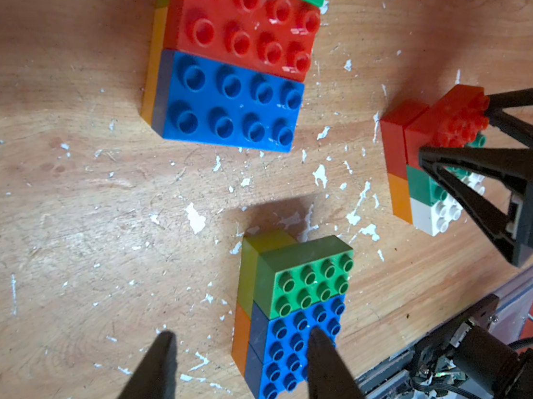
Operator: Ignoring left and right, is the blue brick at (222, 104) up or down from the lime brick at (257, 244) in the picture?
1. down
2. up
Robot: 2
Operator: As the frame is displayed, does the dark green lego brick at (302, 272) sit down or up from the blue brick at (222, 104)?
1. down
2. up
Robot: 1
Operator: If the lime brick at (257, 244) stays put, does the blue brick at (222, 104) need a nudge closer to the camera or farther from the camera to meet it?
1. farther
2. closer
Robot: 1
